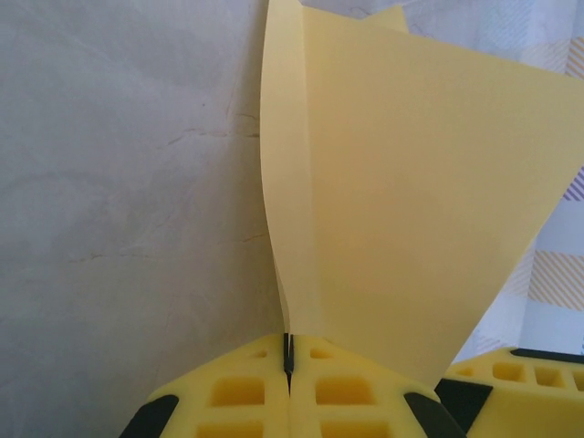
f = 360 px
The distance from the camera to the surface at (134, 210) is 72 millimetres.
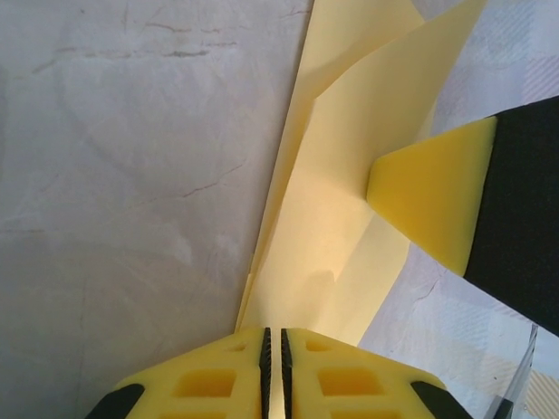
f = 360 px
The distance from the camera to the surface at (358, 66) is 105 millimetres.
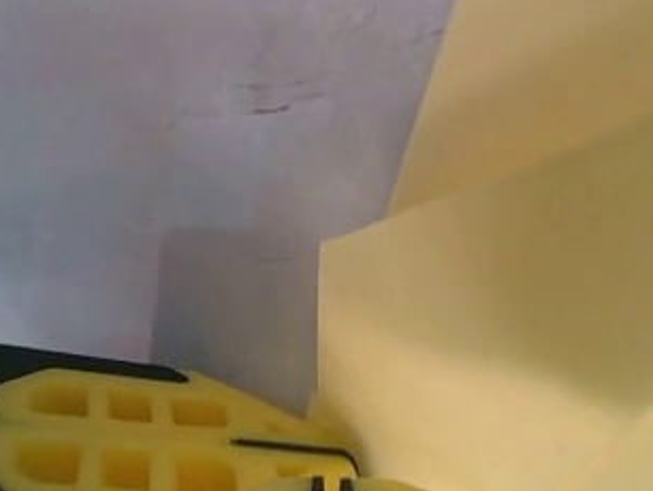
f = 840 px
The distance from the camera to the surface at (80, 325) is 197 millimetres.
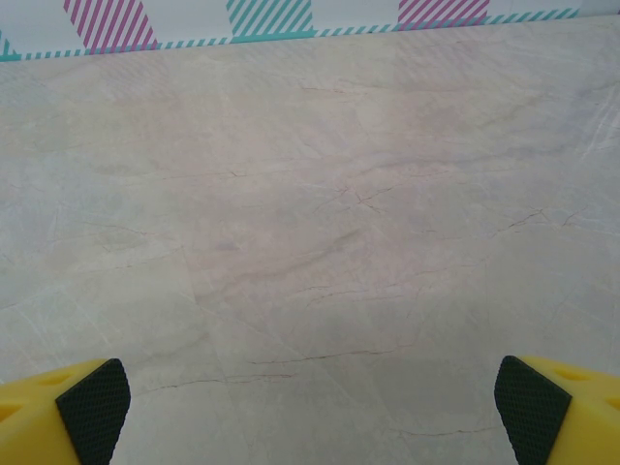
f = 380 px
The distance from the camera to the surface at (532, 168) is 230 millimetres.
